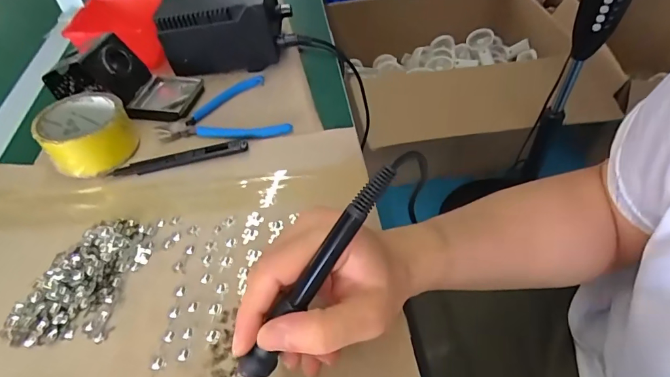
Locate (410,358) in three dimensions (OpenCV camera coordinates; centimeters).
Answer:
(5.3, 11.8, 28.7)

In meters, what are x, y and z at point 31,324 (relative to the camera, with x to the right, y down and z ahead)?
(-0.235, 0.106, 0.318)

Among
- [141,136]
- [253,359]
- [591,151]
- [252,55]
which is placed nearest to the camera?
[253,359]

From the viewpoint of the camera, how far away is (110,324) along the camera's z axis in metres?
0.318

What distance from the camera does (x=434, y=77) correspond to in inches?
54.81

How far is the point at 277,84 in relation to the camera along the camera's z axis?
0.523m

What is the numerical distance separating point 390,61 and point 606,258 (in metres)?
1.236

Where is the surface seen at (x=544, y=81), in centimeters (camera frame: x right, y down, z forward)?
(62.1, -31.7, 121.8)

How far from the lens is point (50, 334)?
31.3 cm

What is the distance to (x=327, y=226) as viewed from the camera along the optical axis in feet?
0.800

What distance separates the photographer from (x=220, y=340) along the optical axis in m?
0.305

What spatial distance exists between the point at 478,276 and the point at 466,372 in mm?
220

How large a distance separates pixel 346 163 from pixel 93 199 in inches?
9.90

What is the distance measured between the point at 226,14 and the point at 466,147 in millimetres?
686

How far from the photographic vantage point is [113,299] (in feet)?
1.084

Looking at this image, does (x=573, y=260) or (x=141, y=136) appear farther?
(x=141, y=136)

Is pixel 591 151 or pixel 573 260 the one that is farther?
pixel 591 151

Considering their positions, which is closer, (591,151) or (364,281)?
(364,281)

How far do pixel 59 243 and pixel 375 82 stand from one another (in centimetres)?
125.1

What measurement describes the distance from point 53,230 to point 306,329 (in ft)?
0.966

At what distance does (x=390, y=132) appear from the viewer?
1582 mm

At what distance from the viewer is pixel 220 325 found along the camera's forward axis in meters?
0.313

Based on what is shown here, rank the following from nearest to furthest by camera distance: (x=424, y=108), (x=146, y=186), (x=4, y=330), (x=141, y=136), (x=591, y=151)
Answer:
(x=4, y=330) → (x=146, y=186) → (x=141, y=136) → (x=591, y=151) → (x=424, y=108)
